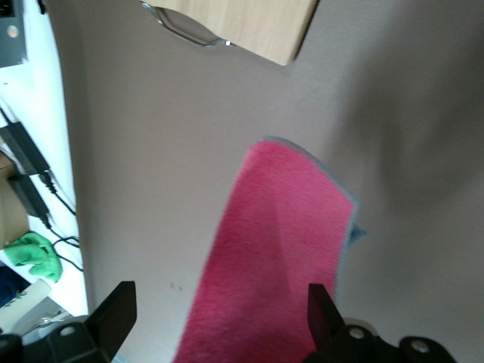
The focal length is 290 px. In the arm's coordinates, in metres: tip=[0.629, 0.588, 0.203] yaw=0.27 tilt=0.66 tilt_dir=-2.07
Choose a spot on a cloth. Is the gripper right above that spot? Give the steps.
Cloth: at (283, 237)
Where the gripper would land: (224, 289)
Error right in the image: about 0.019 m
Error up in the image: about 0.012 m
Image right, in the arm's axes = (cos(yaw), sin(yaw)) = (cos(0.27), sin(0.27)) = (0.964, 0.267)
Image up, in the arm's axes = (-sin(yaw), cos(yaw)) = (-0.267, 0.964)
Move = error right * image right + error up * image up = 0.019 * (0.964, 0.267) + 0.012 * (-0.267, 0.964) = (0.015, 0.017) m
Target = tip + move = (0.629, 0.588) + (0.015, 0.017) = (0.644, 0.605) m
Distance to move = sqrt(0.015^2 + 0.017^2) = 0.023 m
Lined up (within 0.02 m)? 0.023 >= 0.02, so no
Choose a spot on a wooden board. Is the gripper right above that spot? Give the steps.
Wooden board: at (269, 28)
Where the gripper would land: (224, 289)
Error right in the image: about -0.058 m, after correcting for the viewing angle (in raw pixels, the point is right of the landing spot)
Error up in the image: about 0.114 m
Image right, in the arm's axes = (cos(yaw), sin(yaw)) = (cos(0.27), sin(0.27)) = (0.964, 0.267)
Image up, in the arm's axes = (-sin(yaw), cos(yaw)) = (-0.267, 0.964)
Move = error right * image right + error up * image up = -0.058 * (0.964, 0.267) + 0.114 * (-0.267, 0.964) = (-0.086, 0.094) m
Target = tip + move = (0.629, 0.588) + (-0.086, 0.094) = (0.543, 0.682) m
Distance to move = sqrt((-0.086)^2 + 0.094^2) = 0.127 m
Lined up (within 0.02 m)? 0.127 >= 0.02, so no
